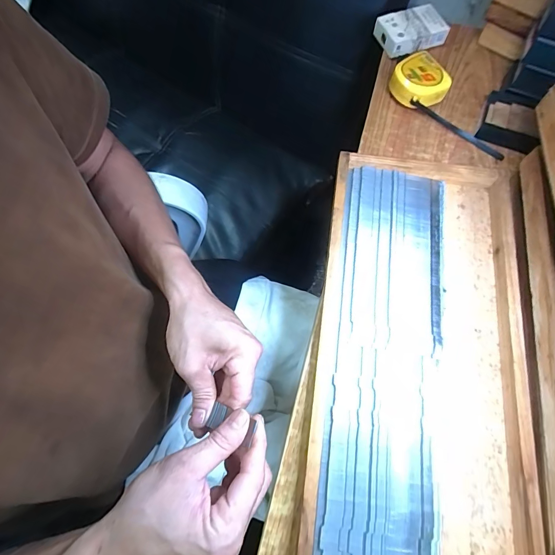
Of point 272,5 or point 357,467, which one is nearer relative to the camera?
point 357,467

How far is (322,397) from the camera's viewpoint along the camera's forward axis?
32.0 cm

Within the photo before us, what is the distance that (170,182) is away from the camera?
0.55 meters

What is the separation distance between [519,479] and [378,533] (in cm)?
13.5

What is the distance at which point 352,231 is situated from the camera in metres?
0.39

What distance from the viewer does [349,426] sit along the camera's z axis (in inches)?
12.17

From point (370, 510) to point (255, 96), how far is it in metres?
0.99

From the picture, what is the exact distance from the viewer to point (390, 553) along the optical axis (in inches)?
10.79

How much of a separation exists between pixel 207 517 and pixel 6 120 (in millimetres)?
286

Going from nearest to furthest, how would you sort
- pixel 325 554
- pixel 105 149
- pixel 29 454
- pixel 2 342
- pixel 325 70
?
pixel 2 342
pixel 29 454
pixel 325 554
pixel 105 149
pixel 325 70

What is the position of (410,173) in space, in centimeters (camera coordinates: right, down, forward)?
(16.1, -12.5, 40.8)

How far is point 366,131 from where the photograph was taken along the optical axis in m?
0.44

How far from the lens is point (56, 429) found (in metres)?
0.26

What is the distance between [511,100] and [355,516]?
1.706 ft

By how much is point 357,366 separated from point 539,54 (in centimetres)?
41.8

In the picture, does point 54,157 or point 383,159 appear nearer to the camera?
point 54,157

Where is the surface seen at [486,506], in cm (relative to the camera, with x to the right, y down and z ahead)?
(18.8, 20.6, 29.0)

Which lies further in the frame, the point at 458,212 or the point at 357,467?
the point at 458,212

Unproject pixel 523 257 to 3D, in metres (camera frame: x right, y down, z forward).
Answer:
(0.276, -0.021, 0.370)

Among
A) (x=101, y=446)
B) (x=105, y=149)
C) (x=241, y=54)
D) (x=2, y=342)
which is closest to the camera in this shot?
(x=2, y=342)

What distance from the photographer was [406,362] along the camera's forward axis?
331mm

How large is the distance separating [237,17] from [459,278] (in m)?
0.81

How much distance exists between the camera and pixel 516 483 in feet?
0.94
